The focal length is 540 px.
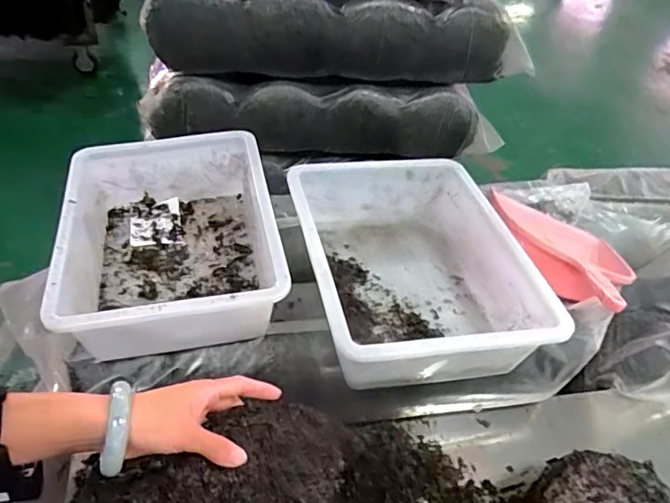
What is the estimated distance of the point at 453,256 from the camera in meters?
0.891

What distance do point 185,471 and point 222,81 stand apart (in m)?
1.014

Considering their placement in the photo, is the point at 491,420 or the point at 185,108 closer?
the point at 491,420

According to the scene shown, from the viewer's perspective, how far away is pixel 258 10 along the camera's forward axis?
1.186m

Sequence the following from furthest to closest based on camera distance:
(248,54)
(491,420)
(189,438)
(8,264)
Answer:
1. (8,264)
2. (248,54)
3. (491,420)
4. (189,438)

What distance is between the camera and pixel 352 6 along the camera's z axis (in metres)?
1.170

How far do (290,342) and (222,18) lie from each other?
31.98 inches

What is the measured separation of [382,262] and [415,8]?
67.4cm

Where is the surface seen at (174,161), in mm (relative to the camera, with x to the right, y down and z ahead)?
(-259, -145, 848)

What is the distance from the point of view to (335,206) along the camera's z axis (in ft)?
2.866

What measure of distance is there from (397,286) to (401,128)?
28.91 inches

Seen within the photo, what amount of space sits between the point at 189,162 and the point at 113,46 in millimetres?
1988

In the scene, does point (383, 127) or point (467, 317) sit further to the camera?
point (383, 127)

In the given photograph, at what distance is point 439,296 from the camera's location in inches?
31.20

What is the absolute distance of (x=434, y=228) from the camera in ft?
3.000

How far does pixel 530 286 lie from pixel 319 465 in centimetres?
37.7

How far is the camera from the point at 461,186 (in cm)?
88.4

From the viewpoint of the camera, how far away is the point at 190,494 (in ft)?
1.423

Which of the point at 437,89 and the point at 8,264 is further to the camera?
the point at 8,264

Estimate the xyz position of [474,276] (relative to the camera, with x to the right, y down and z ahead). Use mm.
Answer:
(207, 38, 817)

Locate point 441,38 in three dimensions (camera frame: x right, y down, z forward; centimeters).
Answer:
(25.0, -50.5, 129.5)

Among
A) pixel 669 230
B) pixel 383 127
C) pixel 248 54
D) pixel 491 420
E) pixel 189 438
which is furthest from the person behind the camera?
pixel 383 127

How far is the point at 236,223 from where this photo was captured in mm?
847
